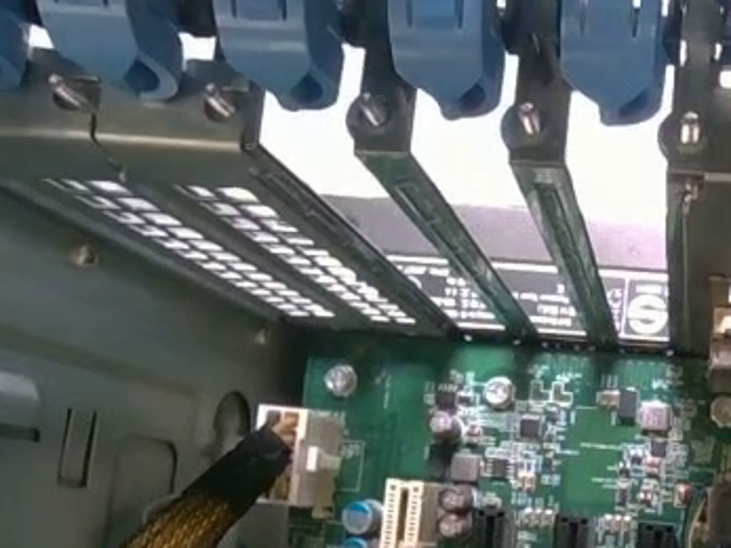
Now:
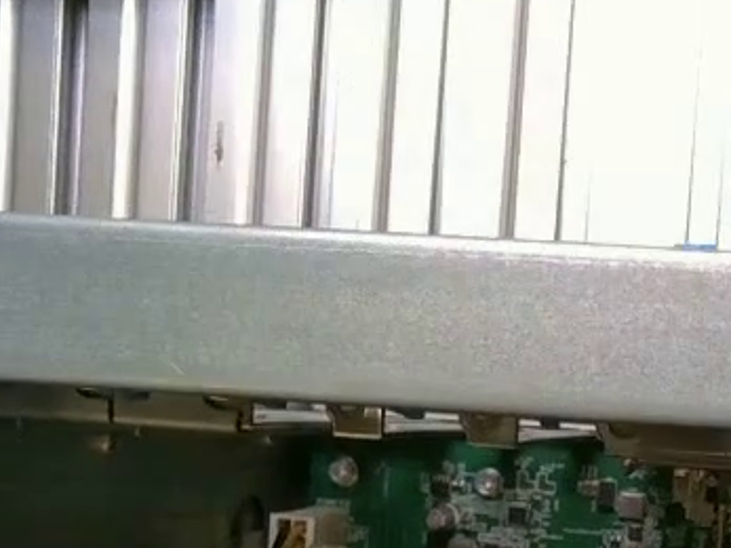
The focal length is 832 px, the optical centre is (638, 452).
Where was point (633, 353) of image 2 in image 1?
moved
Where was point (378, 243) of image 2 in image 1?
moved
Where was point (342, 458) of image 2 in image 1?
[340, 365]
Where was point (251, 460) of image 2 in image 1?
[242, 353]
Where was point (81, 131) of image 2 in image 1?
hidden
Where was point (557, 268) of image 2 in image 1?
moved
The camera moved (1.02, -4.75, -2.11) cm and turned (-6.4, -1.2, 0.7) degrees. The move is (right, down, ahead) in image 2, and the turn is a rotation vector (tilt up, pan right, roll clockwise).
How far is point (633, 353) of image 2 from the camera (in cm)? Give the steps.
Match in image 1: it moved, so can't triangulate
Estimated depth ~ 7.8 cm
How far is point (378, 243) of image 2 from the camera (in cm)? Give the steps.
Match in image 1: it moved, so can't triangulate
Estimated depth ~ 7.9 cm
